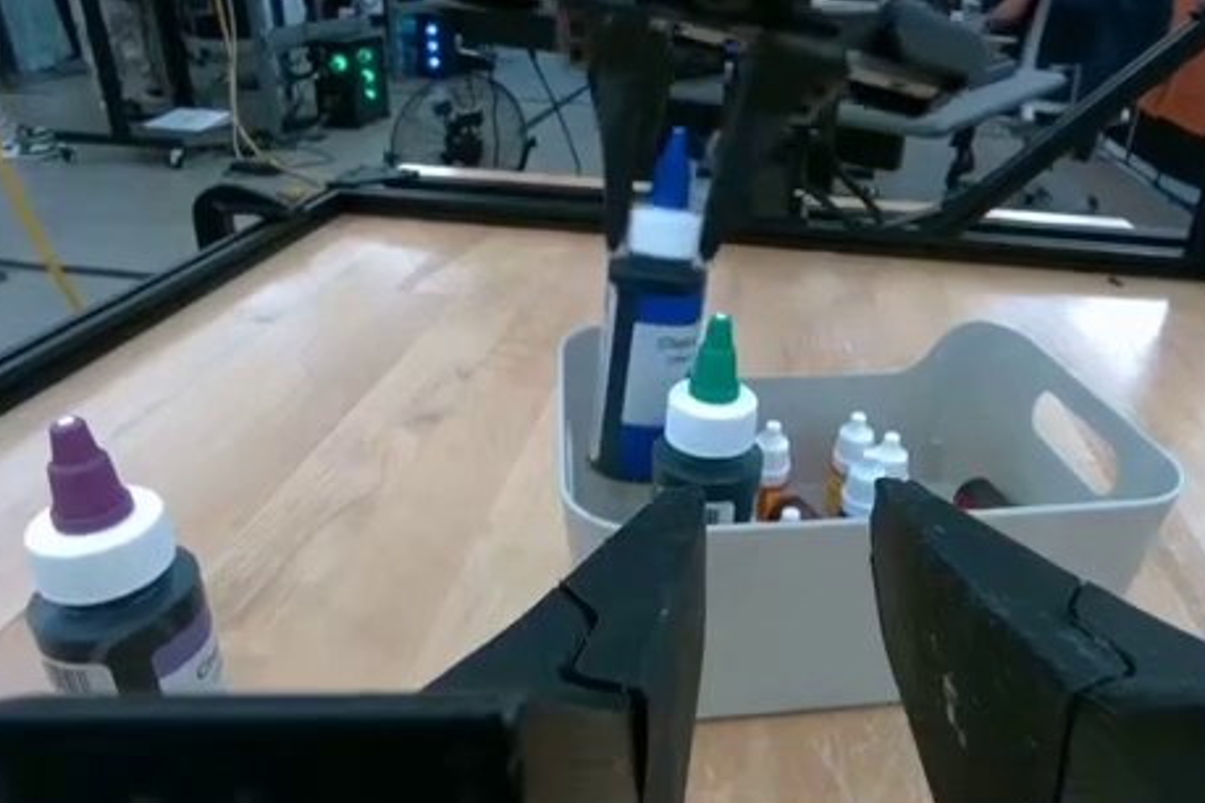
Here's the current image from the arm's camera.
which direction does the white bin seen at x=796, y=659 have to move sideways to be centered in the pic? left
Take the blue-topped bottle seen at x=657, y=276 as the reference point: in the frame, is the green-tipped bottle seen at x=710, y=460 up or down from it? down
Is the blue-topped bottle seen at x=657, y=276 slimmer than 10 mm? no
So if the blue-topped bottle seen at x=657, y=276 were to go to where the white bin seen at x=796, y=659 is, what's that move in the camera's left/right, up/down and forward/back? 42 mm to the right, then 114 mm down, then 26 mm back
